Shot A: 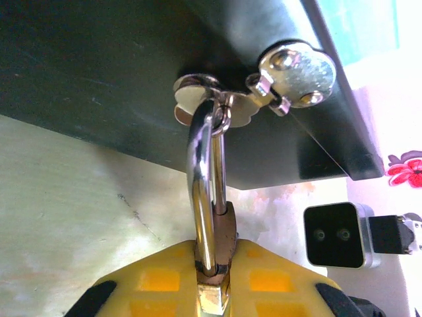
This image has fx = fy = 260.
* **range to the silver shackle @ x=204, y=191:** 5.9 cm
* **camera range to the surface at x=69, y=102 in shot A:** 7.5 cm
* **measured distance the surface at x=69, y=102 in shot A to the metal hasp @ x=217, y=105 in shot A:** 4.5 cm
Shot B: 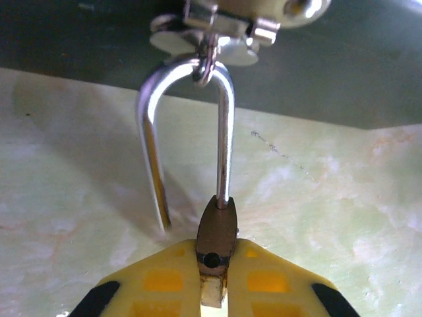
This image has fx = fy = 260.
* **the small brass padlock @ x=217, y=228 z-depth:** 8.9 cm
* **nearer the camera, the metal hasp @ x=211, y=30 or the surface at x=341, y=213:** the metal hasp @ x=211, y=30
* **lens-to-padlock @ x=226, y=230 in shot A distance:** 8.2 cm
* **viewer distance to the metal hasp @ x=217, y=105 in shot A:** 6.2 cm
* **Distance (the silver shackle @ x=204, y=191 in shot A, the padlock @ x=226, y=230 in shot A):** 2.8 cm
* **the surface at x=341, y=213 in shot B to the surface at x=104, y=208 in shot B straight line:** 11.6 cm
